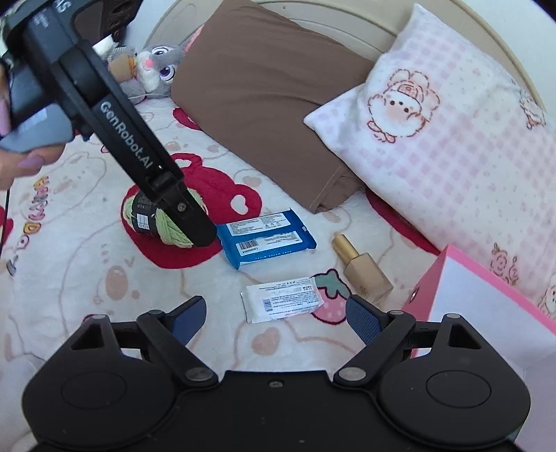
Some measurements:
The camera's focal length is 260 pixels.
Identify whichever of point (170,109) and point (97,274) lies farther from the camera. point (170,109)
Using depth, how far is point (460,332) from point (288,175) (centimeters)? 40.0 cm
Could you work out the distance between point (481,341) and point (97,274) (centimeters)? 37.4 cm
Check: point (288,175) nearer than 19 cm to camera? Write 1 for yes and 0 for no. 0
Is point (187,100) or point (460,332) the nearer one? point (460,332)
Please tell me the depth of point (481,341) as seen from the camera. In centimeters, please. 6.0 cm
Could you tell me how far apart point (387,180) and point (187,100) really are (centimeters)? 55.2 cm
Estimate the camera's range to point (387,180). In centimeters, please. 36.8 cm
